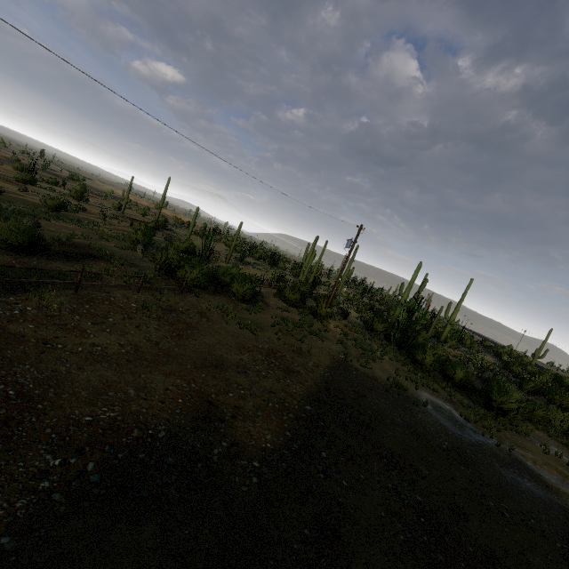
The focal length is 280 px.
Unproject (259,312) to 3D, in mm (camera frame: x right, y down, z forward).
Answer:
(-1546, 1709, 17359)

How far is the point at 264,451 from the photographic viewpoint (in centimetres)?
610

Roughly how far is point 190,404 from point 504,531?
8193 millimetres

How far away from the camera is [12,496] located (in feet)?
11.5

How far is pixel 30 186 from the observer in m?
42.9

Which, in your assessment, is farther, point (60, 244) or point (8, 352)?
point (60, 244)

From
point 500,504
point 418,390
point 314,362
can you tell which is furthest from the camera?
point 418,390

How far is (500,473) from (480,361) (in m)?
25.5

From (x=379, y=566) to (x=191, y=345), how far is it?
7535mm

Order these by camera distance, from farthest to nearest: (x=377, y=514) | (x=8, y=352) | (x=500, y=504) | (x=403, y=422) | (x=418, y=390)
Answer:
(x=418, y=390)
(x=403, y=422)
(x=500, y=504)
(x=8, y=352)
(x=377, y=514)

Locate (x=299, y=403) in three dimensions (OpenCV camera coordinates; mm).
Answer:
(459, 3716, 8906)

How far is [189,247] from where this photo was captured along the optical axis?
92.9ft

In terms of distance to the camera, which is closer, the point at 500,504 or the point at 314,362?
the point at 500,504

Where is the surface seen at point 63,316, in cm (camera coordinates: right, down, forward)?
(-651, 93, 838)

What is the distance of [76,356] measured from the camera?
6.81 m

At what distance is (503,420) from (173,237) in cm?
4259

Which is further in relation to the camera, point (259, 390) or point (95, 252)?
point (95, 252)

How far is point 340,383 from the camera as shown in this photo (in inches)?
473

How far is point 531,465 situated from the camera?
11.7m

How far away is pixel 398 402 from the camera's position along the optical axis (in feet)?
41.4

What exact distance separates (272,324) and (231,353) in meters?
5.44

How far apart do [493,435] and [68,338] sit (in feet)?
55.3

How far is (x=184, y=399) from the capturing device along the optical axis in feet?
22.2
